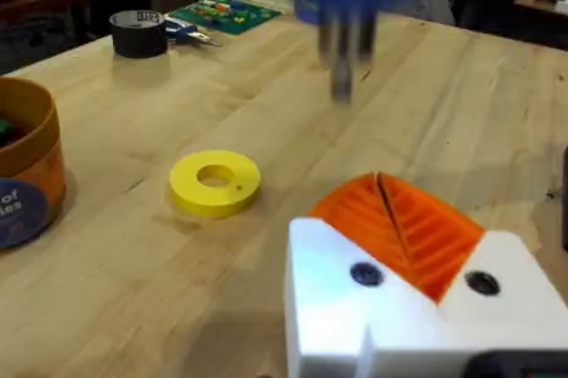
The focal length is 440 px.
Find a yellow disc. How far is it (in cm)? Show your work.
Pixel: (215, 176)
Edge pixels: (170, 184), (259, 184)
Size in pixels = 259 - 170 = 89 px
Actual size ≈ 8.4 cm
Distance = focal length * actual size / size in pixels = 440 * 8.4 / 89 = 41.5 cm
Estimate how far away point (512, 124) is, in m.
0.582
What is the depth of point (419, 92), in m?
0.644
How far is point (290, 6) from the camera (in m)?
0.920
